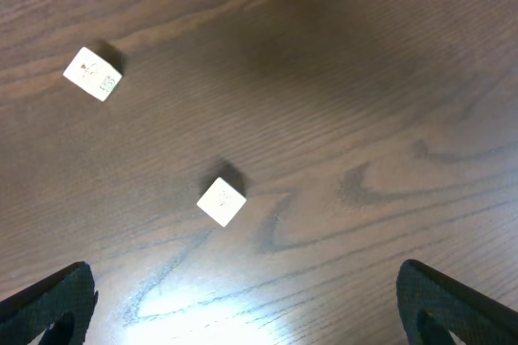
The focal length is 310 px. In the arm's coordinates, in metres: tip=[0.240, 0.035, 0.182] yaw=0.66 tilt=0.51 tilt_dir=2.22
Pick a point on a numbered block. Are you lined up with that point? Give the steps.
Numbered block: pixel (221, 202)
Going straight down, the gripper lands at: (240, 225)
Gap right in the picture: about -0.016 m
Gap up in the picture: about 0.022 m
Picture right, in the arm's axes = (cos(yaw), sin(yaw)) = (cos(0.66), sin(0.66)) = (0.790, 0.613)
Picture up, in the arm's axes = (-sin(yaw), cos(yaw)) = (-0.613, 0.790)
Move = gap right * picture right + gap up * picture up = -0.016 * (0.790, 0.613) + 0.022 * (-0.613, 0.790) = (-0.026, 0.008) m
Target = tip + move = (0.240, 0.035) + (-0.026, 0.008) = (0.214, 0.043) m
Length of the move = sqrt((-0.026)^2 + 0.008^2) = 0.027 m
Lined up (within 0.02 m)? 0.027 >= 0.02, so no
